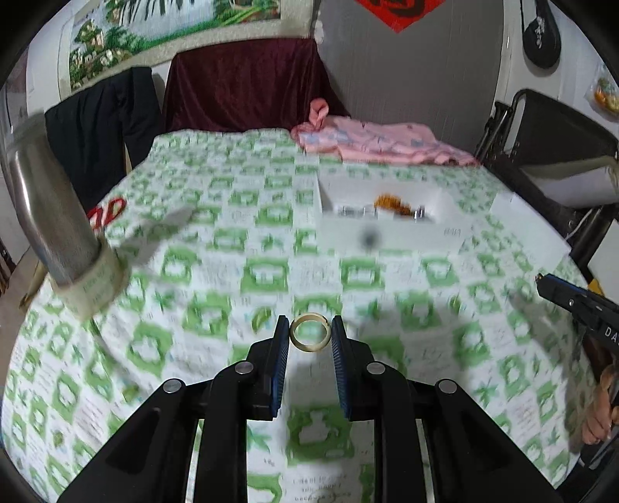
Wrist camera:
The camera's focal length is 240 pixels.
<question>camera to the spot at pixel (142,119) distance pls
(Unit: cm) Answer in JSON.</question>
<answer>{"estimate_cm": 52.5}</answer>
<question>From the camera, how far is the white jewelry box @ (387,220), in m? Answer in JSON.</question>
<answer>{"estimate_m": 0.230}</answer>
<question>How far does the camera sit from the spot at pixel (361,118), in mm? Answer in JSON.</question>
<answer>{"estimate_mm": 748}</answer>
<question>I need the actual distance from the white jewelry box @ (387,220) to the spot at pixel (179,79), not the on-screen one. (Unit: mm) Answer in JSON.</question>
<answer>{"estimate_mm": 681}</answer>
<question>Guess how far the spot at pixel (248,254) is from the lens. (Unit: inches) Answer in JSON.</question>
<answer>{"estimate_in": 9.5}</answer>
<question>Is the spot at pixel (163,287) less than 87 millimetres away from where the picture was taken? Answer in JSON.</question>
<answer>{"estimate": false}</answer>
